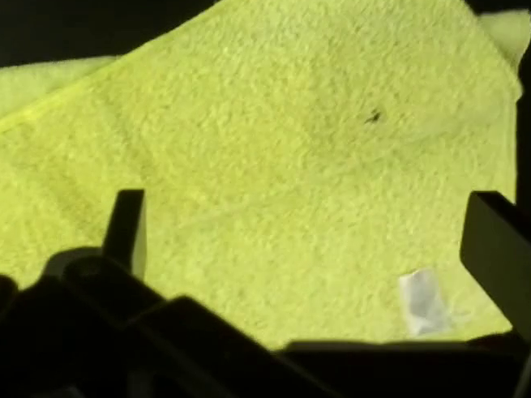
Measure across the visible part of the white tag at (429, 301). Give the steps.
Actual size ≈ 2.0 cm
Endpoints: (402, 309), (444, 298)
Size in pixels = sqrt((444 - 402)^2 + (309 - 298)^2) = 43 px
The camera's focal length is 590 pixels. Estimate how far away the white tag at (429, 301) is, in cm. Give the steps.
Distance from the camera = focal length * actual size / size in pixels = 590 * 2.0 / 43 = 27.4 cm
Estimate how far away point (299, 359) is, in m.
0.091
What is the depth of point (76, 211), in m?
0.258
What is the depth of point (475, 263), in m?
0.154
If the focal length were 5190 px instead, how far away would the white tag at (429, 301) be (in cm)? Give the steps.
Distance from the camera = focal length * actual size / size in pixels = 5190 * 2.0 / 43 = 241.4 cm
